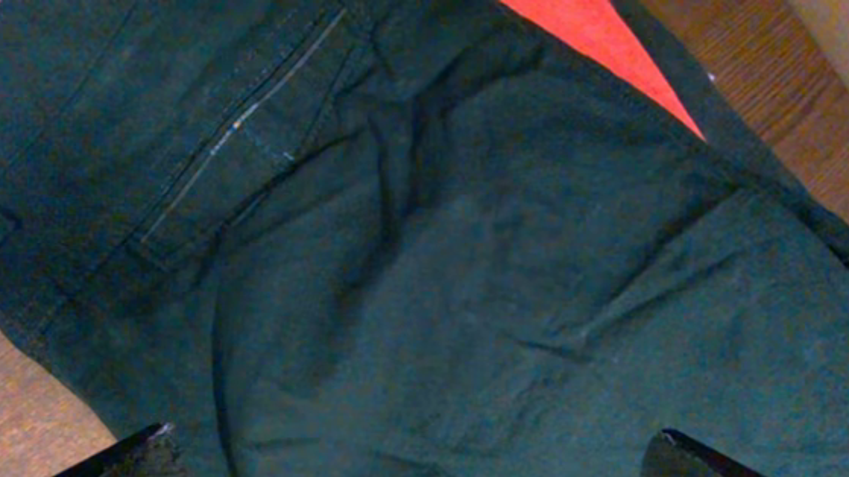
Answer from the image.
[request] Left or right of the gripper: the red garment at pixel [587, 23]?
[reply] right
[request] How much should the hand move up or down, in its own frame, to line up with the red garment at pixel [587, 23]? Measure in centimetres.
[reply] up by 8.3
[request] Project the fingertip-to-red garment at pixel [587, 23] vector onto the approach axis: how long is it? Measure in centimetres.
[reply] 21.4
